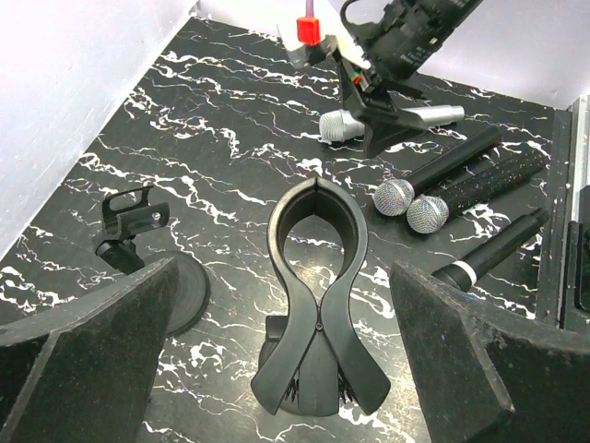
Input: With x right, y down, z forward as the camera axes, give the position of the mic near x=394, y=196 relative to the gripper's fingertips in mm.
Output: [144, -56, 337]
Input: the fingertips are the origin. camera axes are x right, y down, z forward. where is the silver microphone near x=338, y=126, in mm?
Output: [79, -167, 404]
